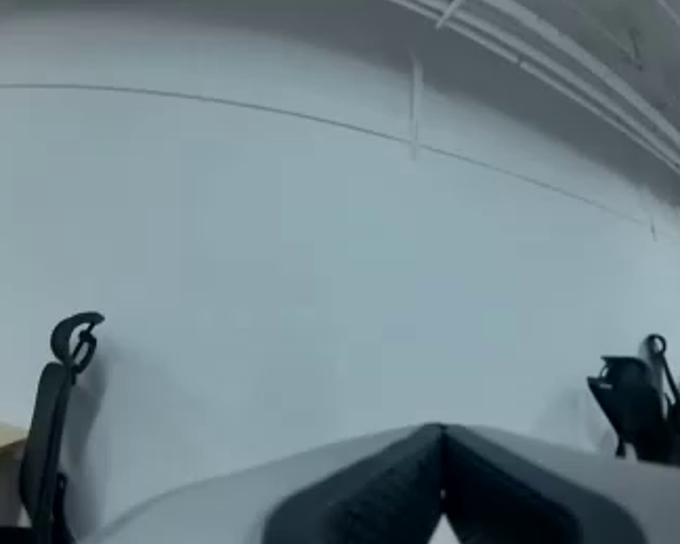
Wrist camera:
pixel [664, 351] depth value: 1.56 metres
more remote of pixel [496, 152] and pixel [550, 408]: pixel [496, 152]
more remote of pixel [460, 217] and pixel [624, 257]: pixel [624, 257]
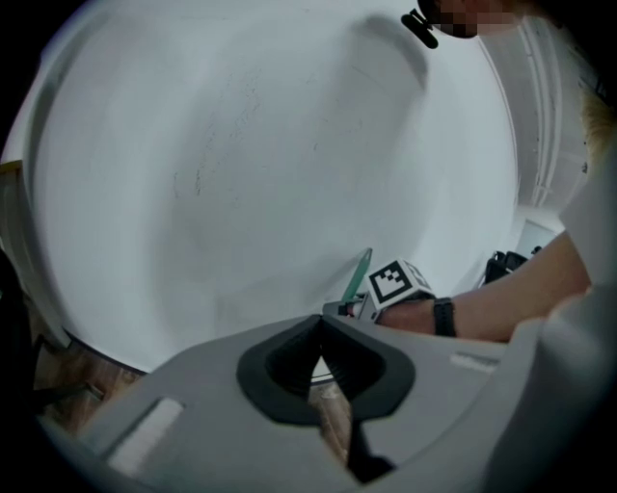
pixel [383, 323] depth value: 0.17 metres
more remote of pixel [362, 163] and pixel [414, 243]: pixel [414, 243]
